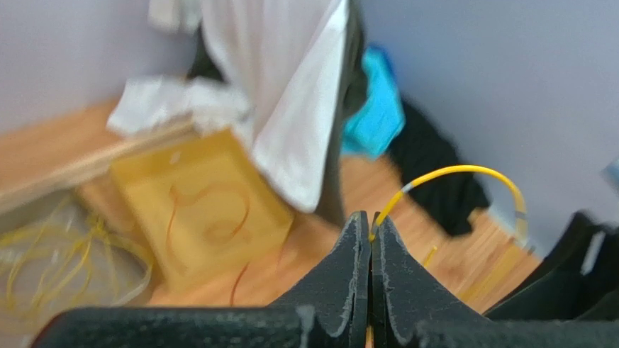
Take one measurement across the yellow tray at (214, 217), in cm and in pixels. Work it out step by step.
Real span ≈ 21.1 cm
Opposite edges: (175, 145), (239, 268)
Apparent span = √((239 - 175)² + (268 - 145)²) = 139 px
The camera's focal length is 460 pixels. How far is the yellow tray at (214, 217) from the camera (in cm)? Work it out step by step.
Depth = focal length × real span / apparent span = 460 × 21.1 / 139 = 69.8 cm
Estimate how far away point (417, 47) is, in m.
0.892
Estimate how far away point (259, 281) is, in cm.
65.0
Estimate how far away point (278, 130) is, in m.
0.483
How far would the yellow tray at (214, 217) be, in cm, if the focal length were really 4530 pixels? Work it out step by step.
Depth = focal length × real span / apparent span = 4530 × 21.1 / 139 = 687.6 cm
